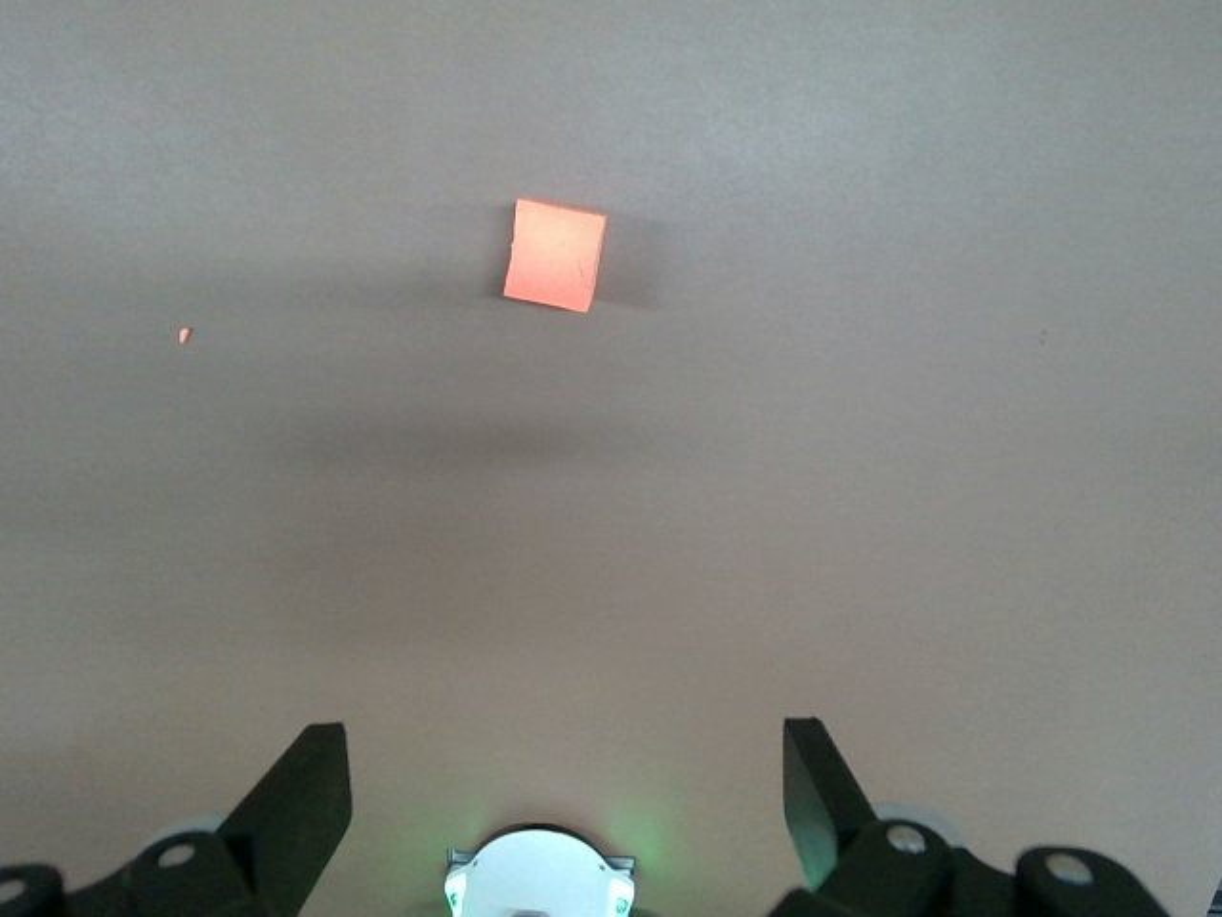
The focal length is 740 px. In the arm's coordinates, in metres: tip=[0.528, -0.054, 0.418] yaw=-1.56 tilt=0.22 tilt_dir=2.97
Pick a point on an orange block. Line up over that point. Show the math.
Orange block: pixel (556, 256)
Spot straight below the gripper: (617, 357)
Error right in the image ≈ -0.037 m
Error up in the image ≈ 0.079 m
Image right, in the arm's axes = (cos(yaw), sin(yaw)) = (cos(-1.56), sin(-1.56)) = (0.011, -1.000)
Image up, in the arm's axes = (-sin(yaw), cos(yaw)) = (1.000, 0.011)
Move = error right · image right + error up · image up = -0.037 · (0.011, -1.000) + 0.079 · (1.000, 0.011) = (0.079, 0.038) m
Goal = tip + move = (0.528, -0.054) + (0.079, 0.038) = (0.607, -0.016) m
Distance to move = √(0.079² + 0.038²) = 0.088 m
Lined up before the move (within 0.02 m)? 0.088 ≥ 0.02, so no
